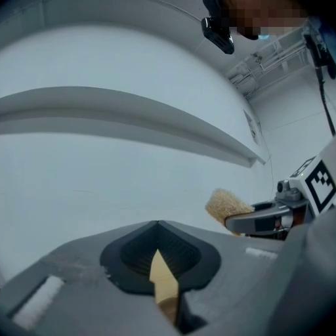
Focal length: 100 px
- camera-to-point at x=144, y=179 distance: 475 millimeters
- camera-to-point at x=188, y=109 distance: 494 millimeters
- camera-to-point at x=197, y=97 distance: 563 millimeters
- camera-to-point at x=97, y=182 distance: 367 millimeters
